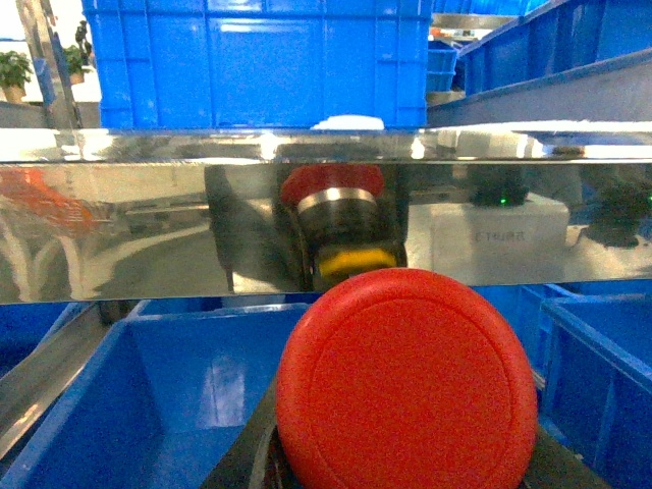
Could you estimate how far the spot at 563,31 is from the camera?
Roughly 21.6 inches from the viewpoint.
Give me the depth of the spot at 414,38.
Approximately 20.1 inches.
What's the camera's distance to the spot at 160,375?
Estimated at 21.1 inches.
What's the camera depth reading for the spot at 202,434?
Close to 22.1 inches.
